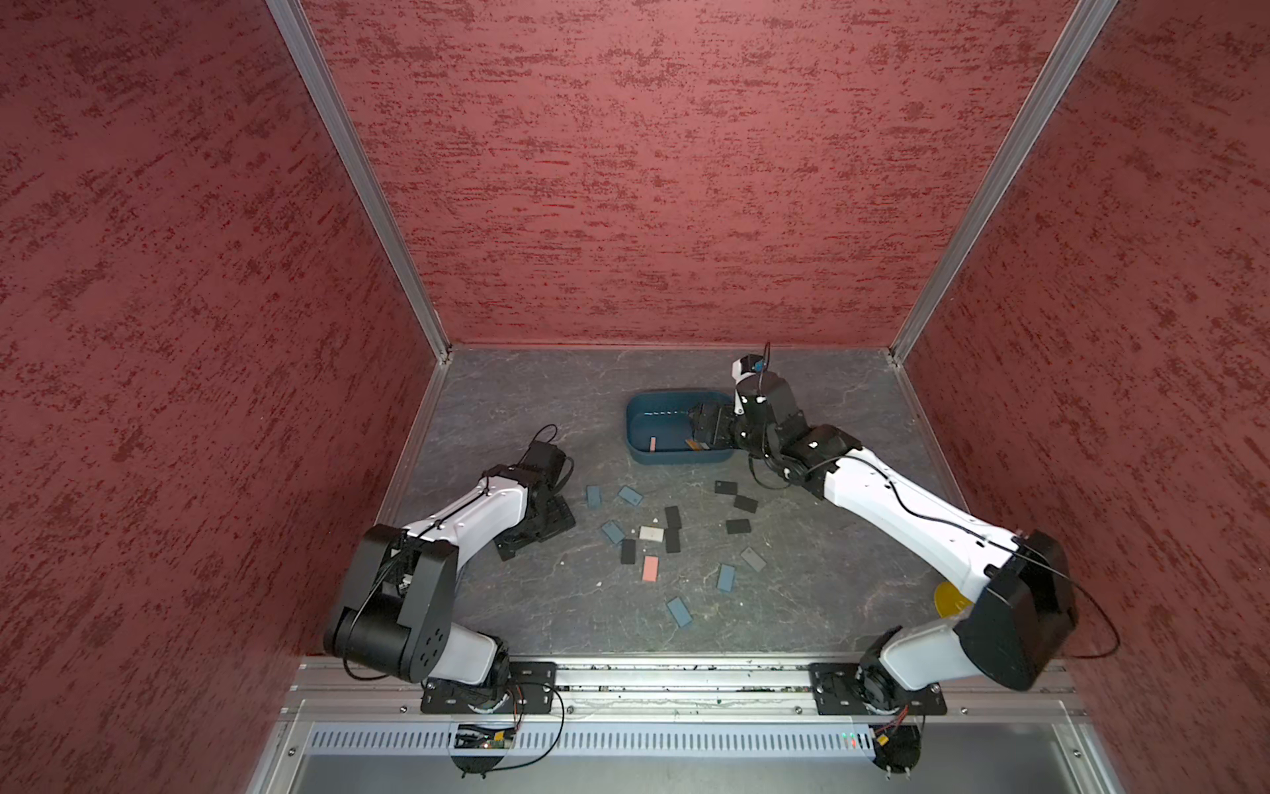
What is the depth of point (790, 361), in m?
1.214
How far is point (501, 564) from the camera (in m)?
0.884
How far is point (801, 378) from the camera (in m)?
1.171
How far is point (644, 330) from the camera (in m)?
1.224
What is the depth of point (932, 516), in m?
0.478
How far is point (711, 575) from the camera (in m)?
0.871
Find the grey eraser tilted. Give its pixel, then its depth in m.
(748, 554), 0.891 m
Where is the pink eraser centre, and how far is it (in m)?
(651, 563), 0.881 m
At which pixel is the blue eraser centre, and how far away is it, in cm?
(613, 532), 91.7 cm
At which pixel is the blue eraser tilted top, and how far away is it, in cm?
(629, 494), 96.9 cm
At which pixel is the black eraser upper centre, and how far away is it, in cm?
(672, 513), 94.8 cm
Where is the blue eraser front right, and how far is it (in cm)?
(727, 573), 86.6 cm
